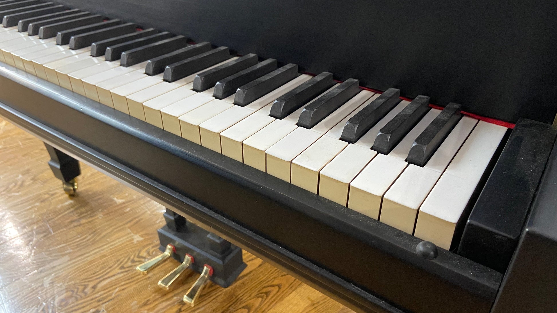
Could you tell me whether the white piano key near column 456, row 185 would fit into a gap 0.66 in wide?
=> No
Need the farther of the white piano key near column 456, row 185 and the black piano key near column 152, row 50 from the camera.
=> The black piano key
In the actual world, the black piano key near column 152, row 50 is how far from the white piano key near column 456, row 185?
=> ~14.8 in
